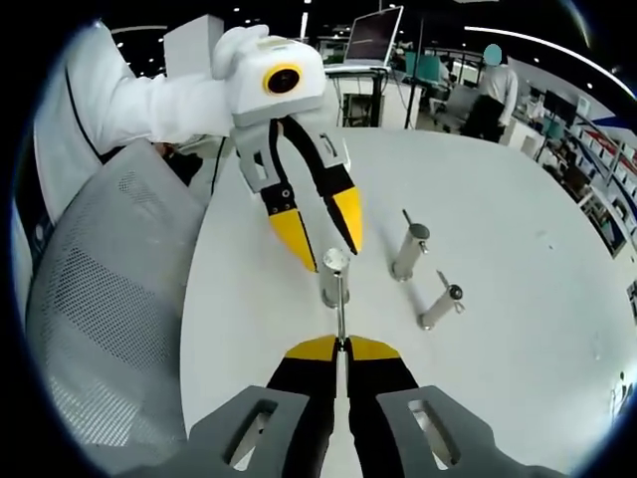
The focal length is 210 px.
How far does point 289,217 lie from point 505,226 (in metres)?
0.35

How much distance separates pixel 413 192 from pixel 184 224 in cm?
35.5

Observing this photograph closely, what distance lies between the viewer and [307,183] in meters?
0.33

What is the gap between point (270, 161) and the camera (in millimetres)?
146

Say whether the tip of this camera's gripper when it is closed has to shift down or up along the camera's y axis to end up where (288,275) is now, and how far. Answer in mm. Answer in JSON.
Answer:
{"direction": "up", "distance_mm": 29}

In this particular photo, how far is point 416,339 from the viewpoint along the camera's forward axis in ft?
0.56

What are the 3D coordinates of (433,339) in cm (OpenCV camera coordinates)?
(9.6, 9.0, 16.8)

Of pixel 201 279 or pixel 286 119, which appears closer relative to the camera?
pixel 286 119

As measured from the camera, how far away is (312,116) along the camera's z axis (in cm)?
15.6

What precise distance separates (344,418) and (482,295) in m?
0.20

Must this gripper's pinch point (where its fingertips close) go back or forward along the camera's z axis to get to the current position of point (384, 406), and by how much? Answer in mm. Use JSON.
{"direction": "back", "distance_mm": 75}

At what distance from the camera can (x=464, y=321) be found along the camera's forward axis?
6.95 inches

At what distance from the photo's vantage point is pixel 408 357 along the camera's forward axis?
0.523 feet

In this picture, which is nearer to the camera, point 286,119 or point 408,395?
point 408,395

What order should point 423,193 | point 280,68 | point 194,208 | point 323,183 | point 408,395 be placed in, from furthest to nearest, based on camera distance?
point 423,193 → point 194,208 → point 323,183 → point 280,68 → point 408,395

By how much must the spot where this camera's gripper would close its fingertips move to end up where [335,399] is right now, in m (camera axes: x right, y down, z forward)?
(0.000, 0.064, 0.011)

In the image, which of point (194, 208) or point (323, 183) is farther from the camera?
point (194, 208)

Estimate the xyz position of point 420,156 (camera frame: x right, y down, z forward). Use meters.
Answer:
(0.195, -0.190, 0.407)

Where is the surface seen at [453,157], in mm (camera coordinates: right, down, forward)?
(296, -209, 423)

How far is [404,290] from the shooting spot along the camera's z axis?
0.671 feet

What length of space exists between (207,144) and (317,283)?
3.520 ft

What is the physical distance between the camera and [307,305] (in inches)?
7.66

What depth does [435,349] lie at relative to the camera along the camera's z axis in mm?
162

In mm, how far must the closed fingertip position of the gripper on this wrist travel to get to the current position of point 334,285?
49

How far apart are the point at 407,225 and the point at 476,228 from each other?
0.12 meters

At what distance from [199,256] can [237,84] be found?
20.6 centimetres

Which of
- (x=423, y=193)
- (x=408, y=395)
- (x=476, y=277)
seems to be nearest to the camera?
(x=408, y=395)
